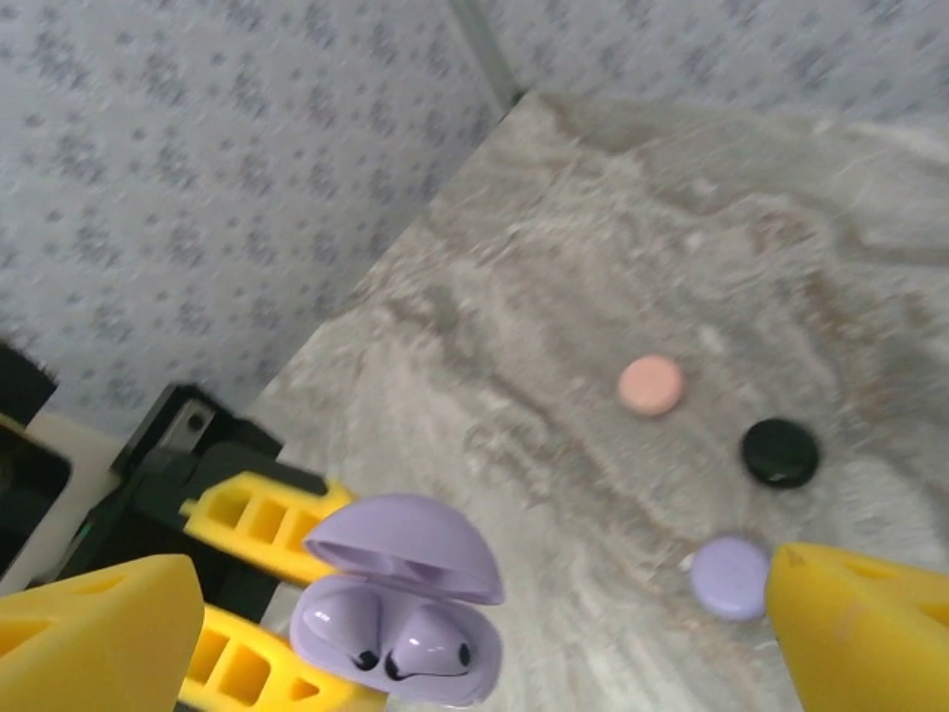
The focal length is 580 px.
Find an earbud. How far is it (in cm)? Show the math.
Position in the image: (430, 645)
Endpoints: (399, 634), (466, 672)
Apparent size = √((466 - 399)² + (672 - 634)²) = 77 px
Real size ≈ 1.6 cm
Distance = focal length · real size / apparent size = 580 · 1.6 / 77 = 12.1 cm
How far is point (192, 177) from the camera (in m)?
0.636
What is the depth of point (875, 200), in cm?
46.4
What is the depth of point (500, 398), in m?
0.535
